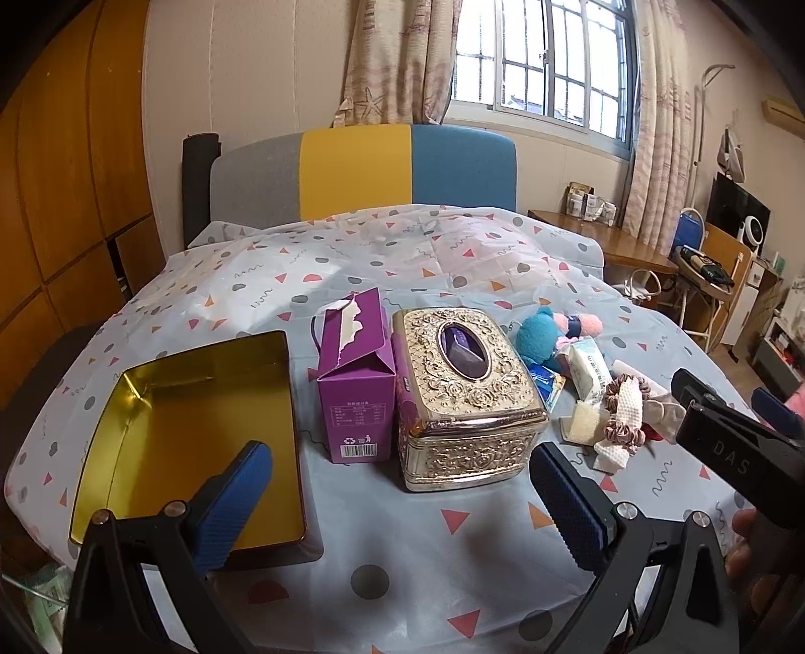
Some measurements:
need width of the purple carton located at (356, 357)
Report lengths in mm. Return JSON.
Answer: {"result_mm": 57}
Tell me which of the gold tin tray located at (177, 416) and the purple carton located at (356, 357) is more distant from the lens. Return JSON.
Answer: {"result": "gold tin tray"}
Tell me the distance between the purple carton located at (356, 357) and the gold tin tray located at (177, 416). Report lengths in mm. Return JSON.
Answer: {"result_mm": 297}
